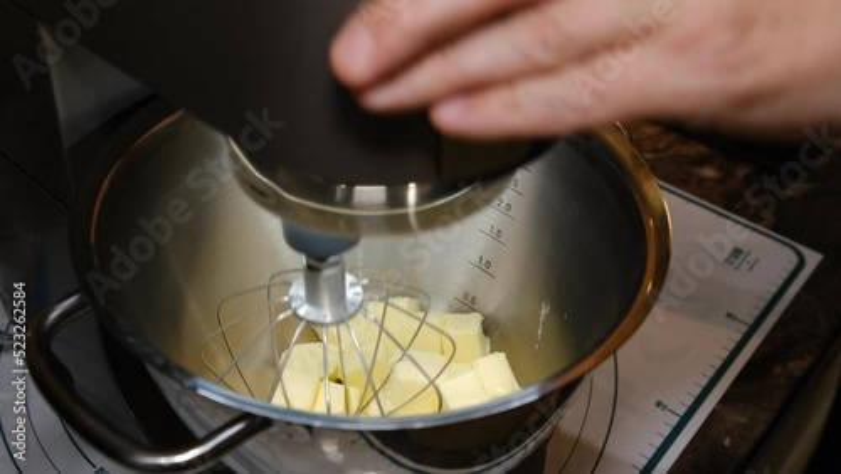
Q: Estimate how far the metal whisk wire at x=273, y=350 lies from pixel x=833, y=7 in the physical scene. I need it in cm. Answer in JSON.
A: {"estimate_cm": 27.9}
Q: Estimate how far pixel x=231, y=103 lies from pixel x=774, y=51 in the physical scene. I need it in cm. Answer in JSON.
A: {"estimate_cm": 16.6}
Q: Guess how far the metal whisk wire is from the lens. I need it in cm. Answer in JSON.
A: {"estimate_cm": 63.2}
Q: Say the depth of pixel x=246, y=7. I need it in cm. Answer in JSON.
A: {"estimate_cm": 42.4}
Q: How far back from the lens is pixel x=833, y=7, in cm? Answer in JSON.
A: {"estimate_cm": 46.8}
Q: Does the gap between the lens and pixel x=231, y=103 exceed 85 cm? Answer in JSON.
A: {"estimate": false}
